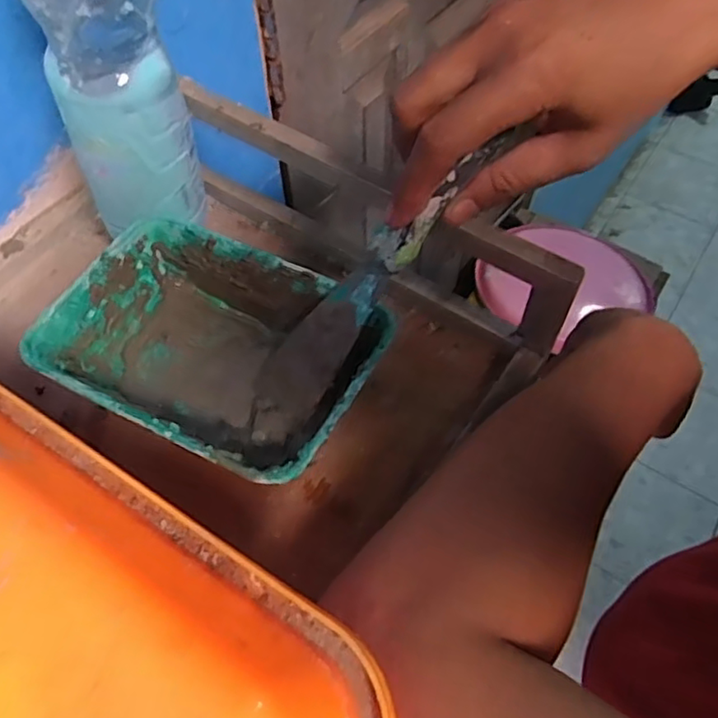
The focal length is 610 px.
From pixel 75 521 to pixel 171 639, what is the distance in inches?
1.85

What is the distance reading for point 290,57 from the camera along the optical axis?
0.557m

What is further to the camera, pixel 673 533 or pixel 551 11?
pixel 673 533

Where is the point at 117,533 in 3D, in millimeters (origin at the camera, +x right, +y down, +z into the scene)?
(-68, 49, 174)

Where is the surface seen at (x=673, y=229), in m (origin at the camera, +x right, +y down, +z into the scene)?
(1.235, -0.509, 2.407)

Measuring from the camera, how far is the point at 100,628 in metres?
0.139

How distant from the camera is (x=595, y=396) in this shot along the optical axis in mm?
296

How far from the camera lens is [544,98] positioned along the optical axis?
9.42 inches

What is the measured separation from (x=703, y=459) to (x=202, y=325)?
6.768ft

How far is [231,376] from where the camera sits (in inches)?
13.46

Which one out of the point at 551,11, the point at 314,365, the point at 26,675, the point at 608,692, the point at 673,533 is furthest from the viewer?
the point at 673,533

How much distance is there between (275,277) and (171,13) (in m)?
0.207

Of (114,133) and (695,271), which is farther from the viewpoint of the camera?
(695,271)

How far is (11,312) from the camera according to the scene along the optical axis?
0.380 m

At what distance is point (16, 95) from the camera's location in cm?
36.3

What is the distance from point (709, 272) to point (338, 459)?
7.949 feet

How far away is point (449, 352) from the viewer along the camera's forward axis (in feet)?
1.170

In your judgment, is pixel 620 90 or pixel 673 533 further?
pixel 673 533

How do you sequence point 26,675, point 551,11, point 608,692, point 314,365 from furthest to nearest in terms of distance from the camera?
point 608,692, point 314,365, point 551,11, point 26,675

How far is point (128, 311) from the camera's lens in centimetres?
36.3

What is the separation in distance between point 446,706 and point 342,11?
60.6 cm

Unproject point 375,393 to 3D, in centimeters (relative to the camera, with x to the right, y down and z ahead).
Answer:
(0.9, 1.9, 34.1)

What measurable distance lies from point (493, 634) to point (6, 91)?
1.257 ft
